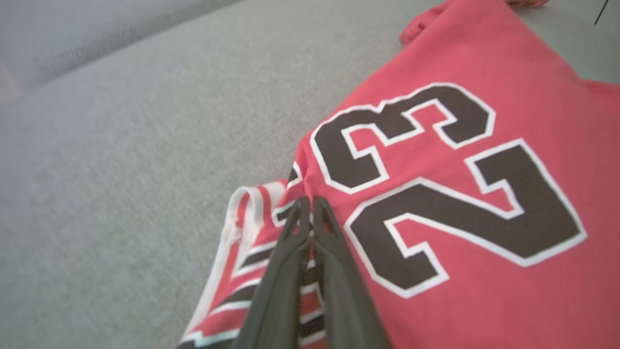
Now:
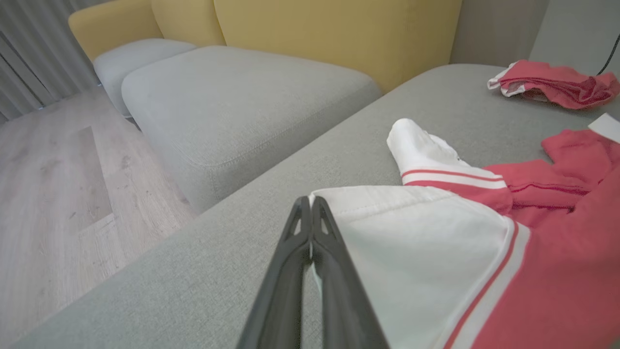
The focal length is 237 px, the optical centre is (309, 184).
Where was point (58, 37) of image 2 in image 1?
out of view
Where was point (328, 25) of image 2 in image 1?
out of view
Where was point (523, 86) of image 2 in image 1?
out of view
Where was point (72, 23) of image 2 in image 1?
out of view
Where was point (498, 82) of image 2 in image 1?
out of view
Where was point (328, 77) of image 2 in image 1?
out of view
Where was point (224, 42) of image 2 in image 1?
out of view
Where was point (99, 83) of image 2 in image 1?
out of view
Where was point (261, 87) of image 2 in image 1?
out of view
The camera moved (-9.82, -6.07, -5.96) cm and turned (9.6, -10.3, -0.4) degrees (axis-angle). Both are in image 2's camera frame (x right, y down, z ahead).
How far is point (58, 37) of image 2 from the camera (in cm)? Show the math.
In image 1: out of view, so can't triangulate
Depth ≈ 212.5 cm
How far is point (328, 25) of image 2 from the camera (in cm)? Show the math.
In image 1: out of view, so can't triangulate
Depth ≈ 72.6 cm
